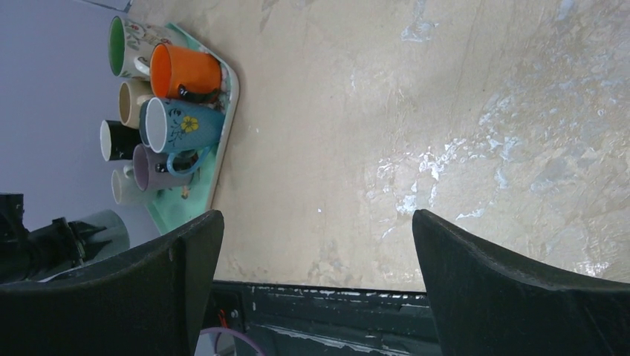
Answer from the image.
The true width of the orange mug at (184, 70) is 8 cm.
Of the orange mug at (184, 70) and the tray at (174, 211), the shallower in depth is the orange mug.
